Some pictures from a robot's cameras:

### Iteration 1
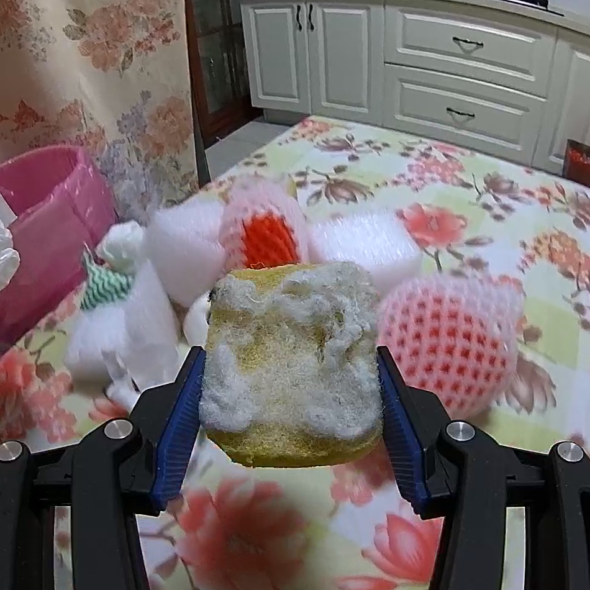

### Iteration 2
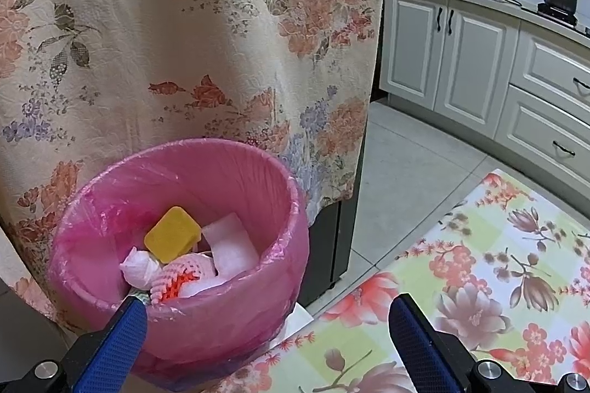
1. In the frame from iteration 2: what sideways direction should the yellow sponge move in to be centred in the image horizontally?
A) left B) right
B
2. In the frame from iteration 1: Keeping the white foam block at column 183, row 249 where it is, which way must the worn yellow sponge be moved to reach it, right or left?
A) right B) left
B
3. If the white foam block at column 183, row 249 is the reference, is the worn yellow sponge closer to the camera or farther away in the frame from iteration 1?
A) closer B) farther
A
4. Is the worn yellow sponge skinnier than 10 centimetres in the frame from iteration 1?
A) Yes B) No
A
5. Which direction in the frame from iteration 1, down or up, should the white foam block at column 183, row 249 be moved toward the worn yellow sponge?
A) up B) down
B
